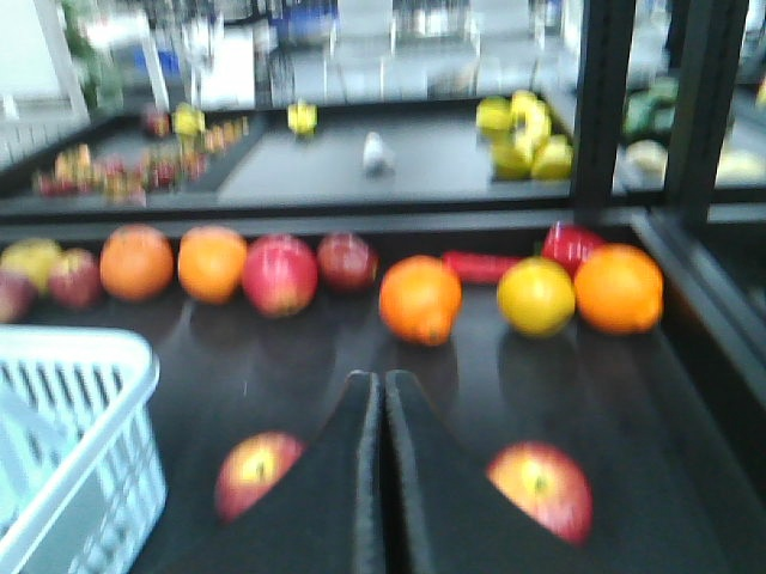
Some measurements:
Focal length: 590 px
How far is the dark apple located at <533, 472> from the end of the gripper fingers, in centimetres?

33.0

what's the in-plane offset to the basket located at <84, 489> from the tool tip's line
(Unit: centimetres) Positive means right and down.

[-18.3, 18.9]

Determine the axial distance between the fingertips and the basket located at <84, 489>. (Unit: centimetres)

19.5

